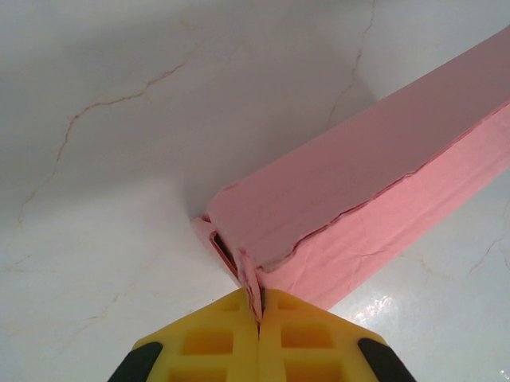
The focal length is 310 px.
Within 1 centimeter, is the end effector aimed at the long pink slab seen at (307, 218)? True or false?
false

Please estimate how far the long pink slab seen at (307, 218) lies ahead of the gripper tips along its pointing axis. Tell me briefly.
Close to 1 centimeter.

